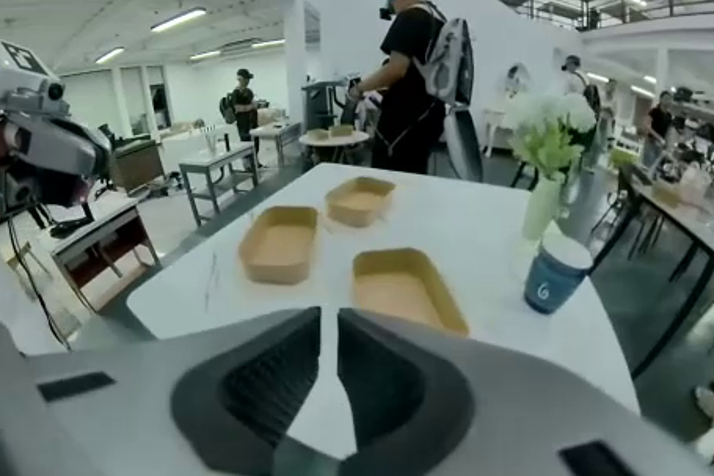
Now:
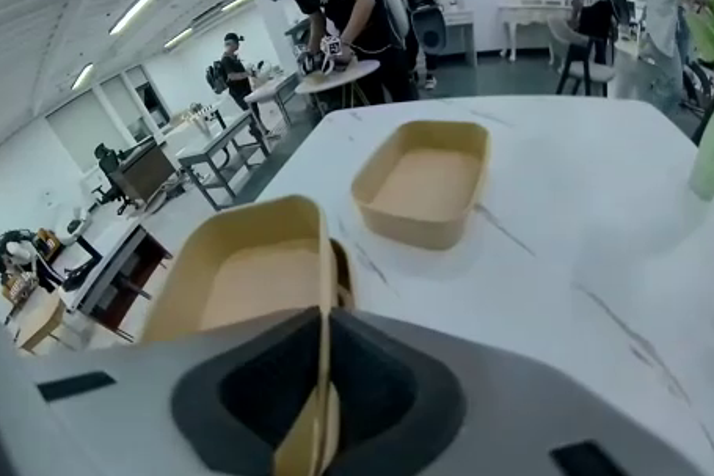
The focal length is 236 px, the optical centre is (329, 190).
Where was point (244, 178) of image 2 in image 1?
[230, 198]
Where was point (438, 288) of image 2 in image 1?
[355, 238]
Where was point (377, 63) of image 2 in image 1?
[371, 134]
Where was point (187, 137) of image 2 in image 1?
[186, 147]
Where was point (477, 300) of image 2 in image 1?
[370, 244]
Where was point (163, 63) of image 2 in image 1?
[182, 72]
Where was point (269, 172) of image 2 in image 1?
[254, 199]
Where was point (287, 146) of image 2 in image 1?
[276, 182]
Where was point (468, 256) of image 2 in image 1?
[371, 231]
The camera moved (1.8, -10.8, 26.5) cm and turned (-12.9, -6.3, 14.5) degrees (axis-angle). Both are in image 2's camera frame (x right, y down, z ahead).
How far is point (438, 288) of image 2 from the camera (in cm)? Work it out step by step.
In image 1: (355, 238)
Lens distortion: too large to triangulate
Depth by eye: about 17.2 cm
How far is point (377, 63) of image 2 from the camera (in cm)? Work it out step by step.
In image 1: (371, 134)
Lens distortion: too large to triangulate
Depth by eye: about 115.8 cm
